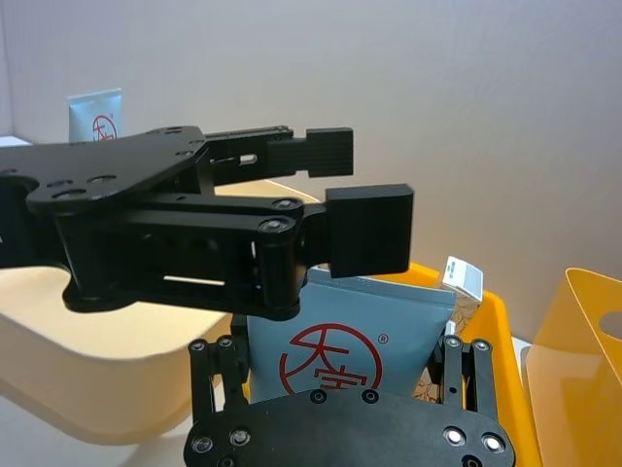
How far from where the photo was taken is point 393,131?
44.0 centimetres

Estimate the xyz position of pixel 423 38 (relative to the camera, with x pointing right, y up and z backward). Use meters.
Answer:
(0.116, 0.204, -0.397)

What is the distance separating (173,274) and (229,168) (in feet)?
0.242

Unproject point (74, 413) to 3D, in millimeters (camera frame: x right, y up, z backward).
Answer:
(-147, -110, -232)

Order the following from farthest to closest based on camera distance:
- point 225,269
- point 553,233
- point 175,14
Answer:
point 175,14
point 553,233
point 225,269

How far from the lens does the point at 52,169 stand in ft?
0.343

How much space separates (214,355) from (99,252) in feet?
0.189

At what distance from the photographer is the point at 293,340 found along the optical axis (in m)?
0.130

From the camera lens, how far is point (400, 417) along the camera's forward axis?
98 millimetres

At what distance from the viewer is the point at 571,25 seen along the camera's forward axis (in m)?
0.350

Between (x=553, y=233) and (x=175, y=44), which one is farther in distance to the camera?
(x=175, y=44)

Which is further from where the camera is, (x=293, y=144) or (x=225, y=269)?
(x=293, y=144)

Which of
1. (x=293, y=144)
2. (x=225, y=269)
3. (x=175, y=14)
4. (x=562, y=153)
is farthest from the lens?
(x=175, y=14)

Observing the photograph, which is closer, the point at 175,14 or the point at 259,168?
the point at 259,168

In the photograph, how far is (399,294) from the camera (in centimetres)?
12.4

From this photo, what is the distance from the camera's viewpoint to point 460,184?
432mm

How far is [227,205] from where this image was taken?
81 mm

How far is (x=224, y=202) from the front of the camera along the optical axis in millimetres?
82

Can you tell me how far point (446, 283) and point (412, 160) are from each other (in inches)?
7.02

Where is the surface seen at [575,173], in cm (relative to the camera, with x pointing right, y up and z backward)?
(27.0, 6.1, -38.8)

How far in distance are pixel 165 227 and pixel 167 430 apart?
22.8 cm

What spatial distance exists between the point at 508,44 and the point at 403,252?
1.262 feet

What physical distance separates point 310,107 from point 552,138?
0.872 feet
